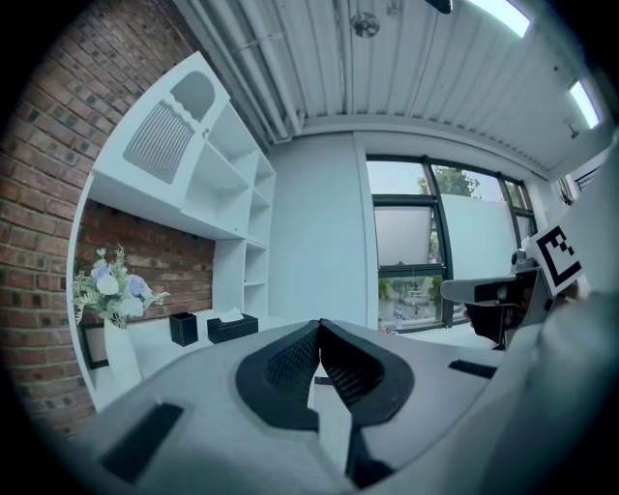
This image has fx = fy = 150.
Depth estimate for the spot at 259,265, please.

1.02 meters.

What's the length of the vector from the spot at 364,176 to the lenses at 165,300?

No lenses in this image.

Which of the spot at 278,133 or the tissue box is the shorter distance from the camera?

The tissue box.

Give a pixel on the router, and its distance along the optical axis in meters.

Router not found.

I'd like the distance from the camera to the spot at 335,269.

1.25 meters.

